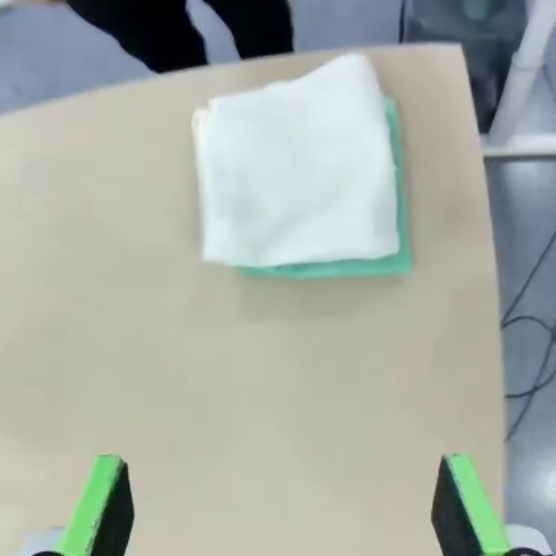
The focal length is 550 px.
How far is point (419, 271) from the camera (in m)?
0.505
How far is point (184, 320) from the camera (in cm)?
55.2
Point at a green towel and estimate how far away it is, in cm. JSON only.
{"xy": [400, 262], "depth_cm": 49.3}
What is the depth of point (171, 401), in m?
0.548
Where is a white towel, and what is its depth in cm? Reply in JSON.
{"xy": [296, 163], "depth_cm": 48.8}
